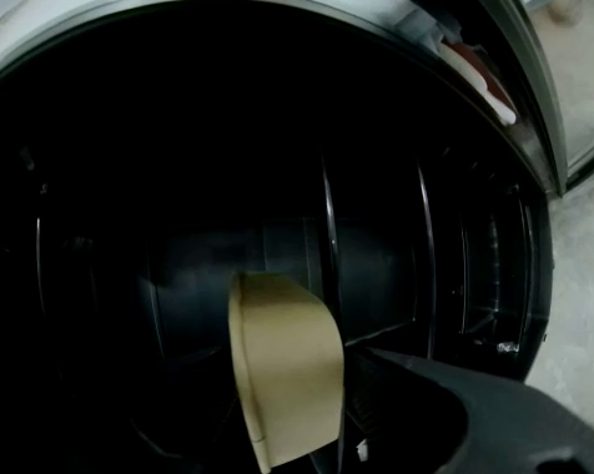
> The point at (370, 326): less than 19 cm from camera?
Nope.
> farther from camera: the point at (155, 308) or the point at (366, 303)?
The point at (366, 303).
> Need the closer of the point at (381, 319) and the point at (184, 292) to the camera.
The point at (184, 292).
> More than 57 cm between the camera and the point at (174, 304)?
Nope.
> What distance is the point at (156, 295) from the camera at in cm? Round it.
Approximately 25 cm.
